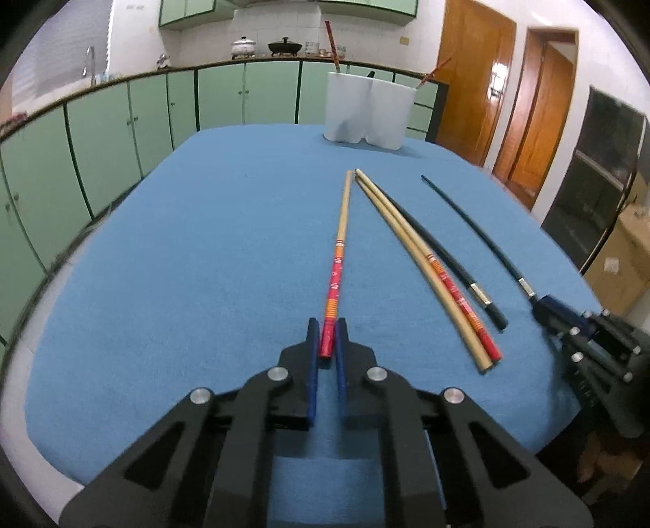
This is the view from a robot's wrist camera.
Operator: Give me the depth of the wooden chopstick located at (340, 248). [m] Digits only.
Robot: 0.175
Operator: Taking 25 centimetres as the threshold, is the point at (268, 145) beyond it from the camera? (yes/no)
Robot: yes
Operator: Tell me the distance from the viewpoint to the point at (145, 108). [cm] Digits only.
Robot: 105.2
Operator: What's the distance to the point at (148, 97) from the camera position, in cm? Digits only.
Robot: 103.8
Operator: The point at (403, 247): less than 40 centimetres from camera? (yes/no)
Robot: yes
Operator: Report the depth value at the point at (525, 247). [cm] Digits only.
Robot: 22.7
